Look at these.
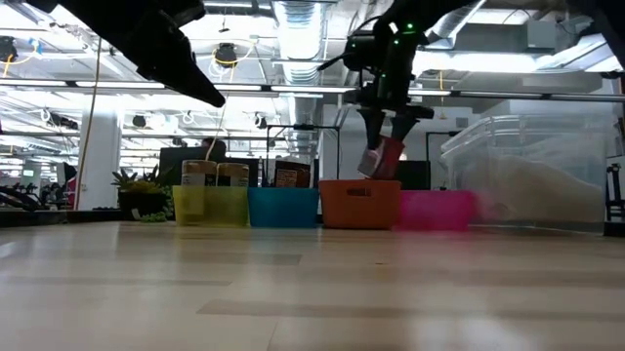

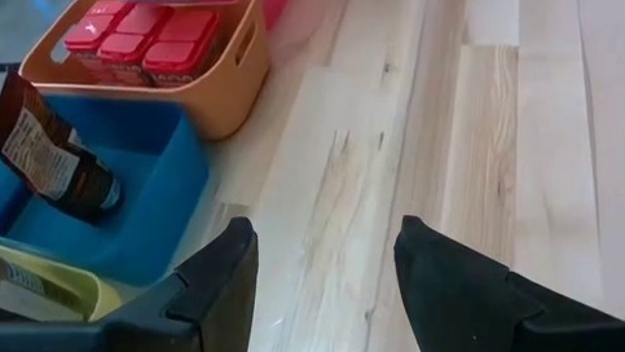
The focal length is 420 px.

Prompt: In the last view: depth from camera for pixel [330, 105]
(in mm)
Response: around 359 millimeters

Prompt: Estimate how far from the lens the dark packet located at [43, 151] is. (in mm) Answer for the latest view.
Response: around 286 millimeters

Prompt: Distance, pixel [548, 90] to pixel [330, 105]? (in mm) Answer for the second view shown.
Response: around 165 millimeters

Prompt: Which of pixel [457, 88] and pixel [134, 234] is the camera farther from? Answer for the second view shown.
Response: pixel [457, 88]

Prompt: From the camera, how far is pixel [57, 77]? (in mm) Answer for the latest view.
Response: around 384 millimeters

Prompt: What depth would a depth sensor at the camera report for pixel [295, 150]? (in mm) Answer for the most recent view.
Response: around 340 millimeters

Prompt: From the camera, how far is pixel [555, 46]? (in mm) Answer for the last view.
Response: around 343 millimeters

